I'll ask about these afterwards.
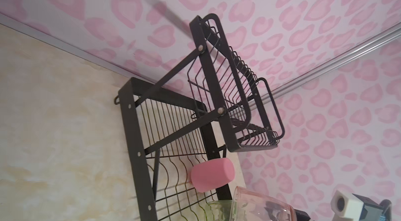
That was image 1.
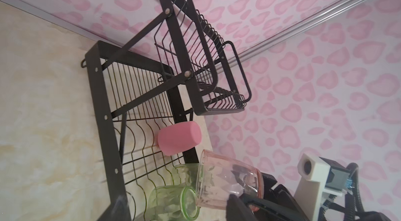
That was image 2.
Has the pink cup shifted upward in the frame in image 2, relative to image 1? yes
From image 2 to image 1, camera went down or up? up
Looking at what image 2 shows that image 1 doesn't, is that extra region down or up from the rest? down
